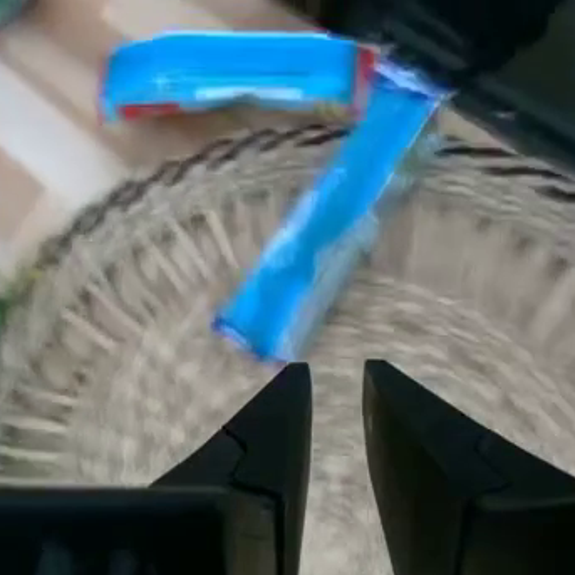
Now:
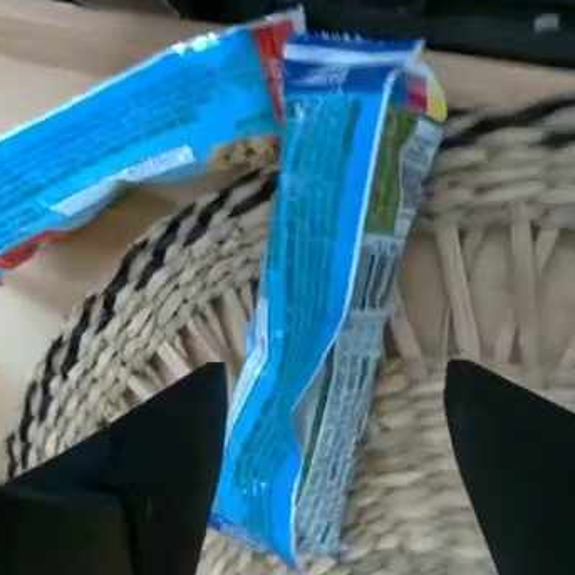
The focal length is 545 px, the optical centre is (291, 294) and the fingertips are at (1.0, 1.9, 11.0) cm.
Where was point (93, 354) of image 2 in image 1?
[154, 200]
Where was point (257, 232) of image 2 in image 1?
[310, 161]
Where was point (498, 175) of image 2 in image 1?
[456, 178]
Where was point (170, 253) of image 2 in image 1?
[244, 154]
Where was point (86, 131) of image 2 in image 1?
[235, 55]
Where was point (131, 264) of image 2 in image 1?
[211, 150]
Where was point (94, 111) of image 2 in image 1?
[249, 46]
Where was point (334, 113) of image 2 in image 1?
[394, 110]
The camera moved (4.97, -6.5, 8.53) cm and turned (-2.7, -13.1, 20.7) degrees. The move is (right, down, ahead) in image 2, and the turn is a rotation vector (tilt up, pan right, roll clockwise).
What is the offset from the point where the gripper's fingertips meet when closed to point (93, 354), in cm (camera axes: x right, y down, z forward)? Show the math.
Match in image 1: (154, 200)
Lens distortion: small
Corrected for the turn = (154, 200) rotated by (2.7, 13.1, -20.7) degrees = (250, 209)
Parallax in x = 250 - 93 = 157 px
Pixels from centre = 250 - 291 = -41 px
Depth = (focal length * move right - pixels from centre * move ahead) / parallax = (545 * 4.97 - (-41) * 8.53) / 157 = (2708.65 - (-349.73)) / 157 = 3058.38 / 157 = 19.5 cm
Right of the camera = (x - centre x) * depth / focal length = (93 - 291) * 19.5 / 545 = -7.1 cm
Down from the camera = (y - centre y) * depth / focal length = (354 - 294) * 19.5 / 545 = 2.1 cm
From the fingertips = (right, down, depth) - fingertips = (-7.1, 2.1, 19.5) - (1.0, 1.9, 11.0) = (-8.1, 0.2, 8.5) cm
Between the fingers? no
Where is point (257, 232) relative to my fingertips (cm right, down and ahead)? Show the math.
Match in image 1: (310, 161)
Lens distortion: small
Corrected for the turn = (310, 161) rotated by (2.7, 13.1, -20.7) degrees = (380, 109)
Parallax in x = 380 - 257 = 123 px
Pixels from centre = 380 - 291 = 89 px
Depth = (focal length * move right - pixels from centre * move ahead) / parallax = (545 * 4.97 - 89 * 8.53) / 123 = (2708.65 - 759.17) / 123 = 1949.48 / 123 = 15.8 cm
Right of the camera = (x - centre x) * depth / focal length = (257 - 291) * 15.8 / 545 = -1.0 cm
Down from the camera = (y - centre y) * depth / focal length = (232 - 294) * 15.8 / 545 = -1.8 cm
From the fingertips = (right, down, depth) - fingertips = (-1.0, -1.8, 15.8) - (1.0, 1.9, 11.0) = (-2.0, -3.7, 4.8) cm
Between the fingers? no
